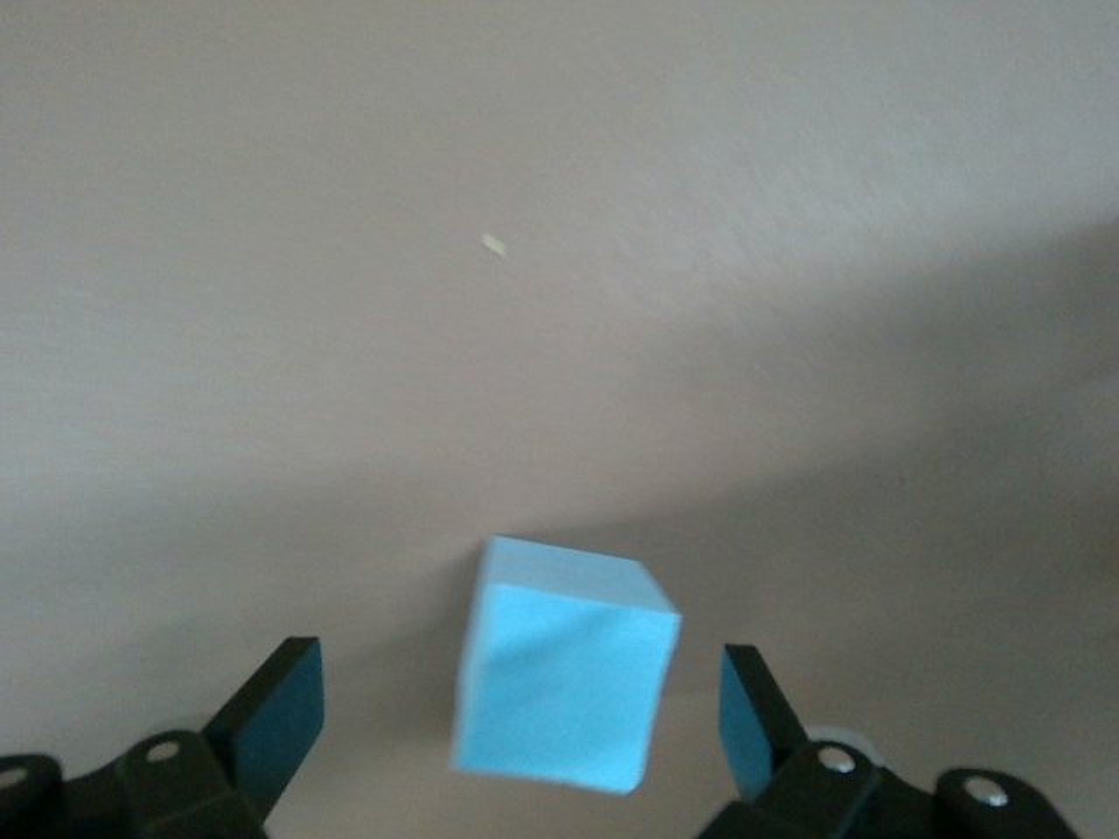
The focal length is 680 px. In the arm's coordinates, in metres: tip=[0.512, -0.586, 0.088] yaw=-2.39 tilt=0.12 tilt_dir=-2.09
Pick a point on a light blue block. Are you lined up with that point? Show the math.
Light blue block: pixel (572, 630)
Where the gripper would land: (517, 637)
Offset right in the image ≈ 0.016 m
Offset up in the image ≈ 0.001 m
Image right, in the arm's axes = (cos(yaw), sin(yaw)) = (cos(-2.39), sin(-2.39)) = (-0.731, -0.683)
Image up, in the arm's axes = (-sin(yaw), cos(yaw)) = (0.683, -0.731)
Move = offset right · image right + offset up · image up = 0.016 · (-0.731, -0.683) + 0.001 · (0.683, -0.731) = (-0.011, -0.012) m
New position = tip + move = (0.512, -0.586) + (-0.011, -0.012) = (0.501, -0.598) m
Length of the move = √((-0.011)² + (-0.012)²) = 0.016 m
Lined up (within 0.02 m)? 0.016 < 0.02, so yes
